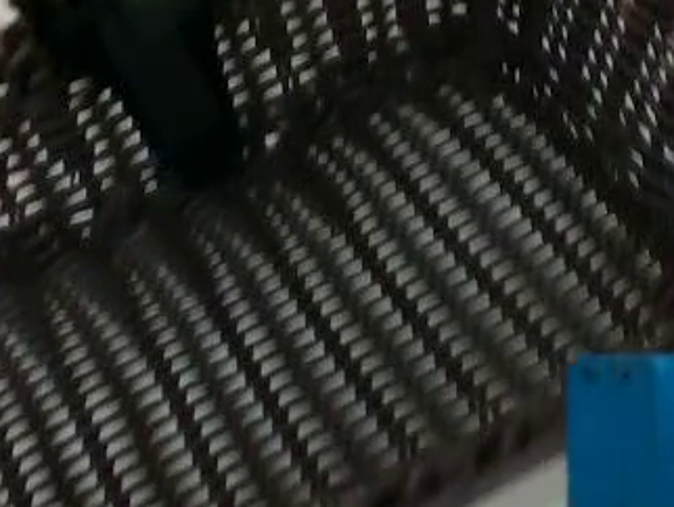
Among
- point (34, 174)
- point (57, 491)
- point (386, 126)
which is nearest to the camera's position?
point (57, 491)

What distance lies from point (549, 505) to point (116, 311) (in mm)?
182

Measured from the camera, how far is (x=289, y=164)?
0.535 m

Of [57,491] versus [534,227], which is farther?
[534,227]

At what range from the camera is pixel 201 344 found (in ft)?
1.596

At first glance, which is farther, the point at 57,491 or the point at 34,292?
the point at 34,292

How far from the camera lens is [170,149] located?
408 millimetres

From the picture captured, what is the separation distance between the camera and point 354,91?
1.795ft

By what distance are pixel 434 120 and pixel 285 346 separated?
0.413ft

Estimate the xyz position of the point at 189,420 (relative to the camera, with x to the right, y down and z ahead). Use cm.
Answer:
(-5.4, 6.1, 46.7)

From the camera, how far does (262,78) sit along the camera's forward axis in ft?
1.694

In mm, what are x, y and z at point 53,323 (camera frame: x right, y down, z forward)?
(-109, 27, 495)

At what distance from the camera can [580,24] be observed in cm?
49.6

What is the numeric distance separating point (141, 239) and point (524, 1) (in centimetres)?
18.2

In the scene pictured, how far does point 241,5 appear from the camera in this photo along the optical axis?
19.20 inches

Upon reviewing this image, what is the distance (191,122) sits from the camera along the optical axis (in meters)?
0.399

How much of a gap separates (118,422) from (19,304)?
0.068m

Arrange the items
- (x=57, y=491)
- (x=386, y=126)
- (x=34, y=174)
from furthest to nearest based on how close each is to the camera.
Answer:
(x=386, y=126) → (x=34, y=174) → (x=57, y=491)

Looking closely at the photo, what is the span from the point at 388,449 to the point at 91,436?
10.8 cm

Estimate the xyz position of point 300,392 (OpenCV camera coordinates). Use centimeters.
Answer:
(-1.4, 5.2, 47.1)

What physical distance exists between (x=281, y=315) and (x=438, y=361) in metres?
0.064

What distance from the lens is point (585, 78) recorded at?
1.662 ft
